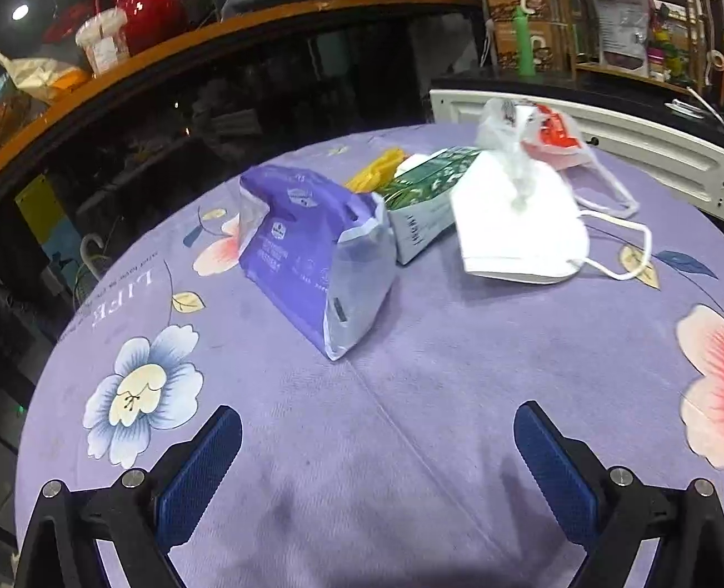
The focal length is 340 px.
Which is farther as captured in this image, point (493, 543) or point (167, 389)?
point (167, 389)

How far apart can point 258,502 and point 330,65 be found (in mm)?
1695

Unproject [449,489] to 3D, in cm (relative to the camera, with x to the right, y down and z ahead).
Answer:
(3.7, 8.3, 12.5)

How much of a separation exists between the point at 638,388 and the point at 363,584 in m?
0.161

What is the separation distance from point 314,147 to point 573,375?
52.9 cm

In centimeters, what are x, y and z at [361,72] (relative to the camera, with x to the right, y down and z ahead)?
(-1.4, -97.3, 127.2)

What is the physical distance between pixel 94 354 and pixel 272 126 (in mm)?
1523

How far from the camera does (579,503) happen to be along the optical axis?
2.23 inches

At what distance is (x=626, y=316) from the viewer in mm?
161

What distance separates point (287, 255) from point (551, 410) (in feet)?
0.635

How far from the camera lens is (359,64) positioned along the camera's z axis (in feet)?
4.080

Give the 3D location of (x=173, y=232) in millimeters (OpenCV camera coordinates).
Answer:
(-271, -91, 431)

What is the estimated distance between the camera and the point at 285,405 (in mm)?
179

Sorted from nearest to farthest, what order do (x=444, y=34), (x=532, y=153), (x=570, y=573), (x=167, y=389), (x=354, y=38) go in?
(x=570, y=573) → (x=167, y=389) → (x=532, y=153) → (x=444, y=34) → (x=354, y=38)

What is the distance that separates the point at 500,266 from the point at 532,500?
128 mm

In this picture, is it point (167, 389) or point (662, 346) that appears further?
point (167, 389)

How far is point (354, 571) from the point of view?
105mm

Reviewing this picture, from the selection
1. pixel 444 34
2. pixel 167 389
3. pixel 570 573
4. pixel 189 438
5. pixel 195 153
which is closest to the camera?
pixel 570 573

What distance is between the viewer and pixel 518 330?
17.7cm

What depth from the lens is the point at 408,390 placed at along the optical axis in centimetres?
16.8

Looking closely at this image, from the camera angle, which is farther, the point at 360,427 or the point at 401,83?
the point at 401,83

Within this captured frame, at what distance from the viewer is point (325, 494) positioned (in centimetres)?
13.6

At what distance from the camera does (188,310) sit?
0.900 feet
